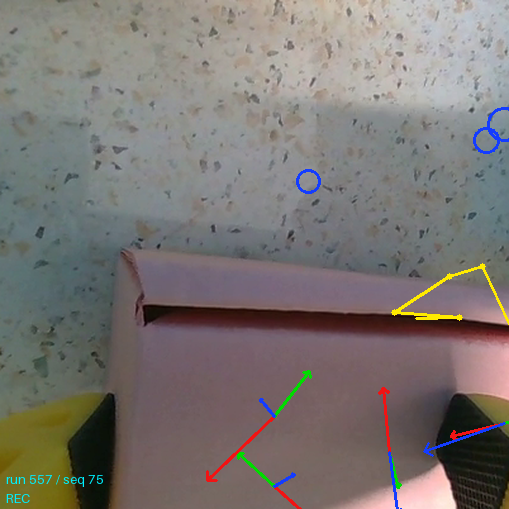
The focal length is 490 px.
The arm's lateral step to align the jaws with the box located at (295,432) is 1 mm right.
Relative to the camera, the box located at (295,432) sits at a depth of 84 mm.
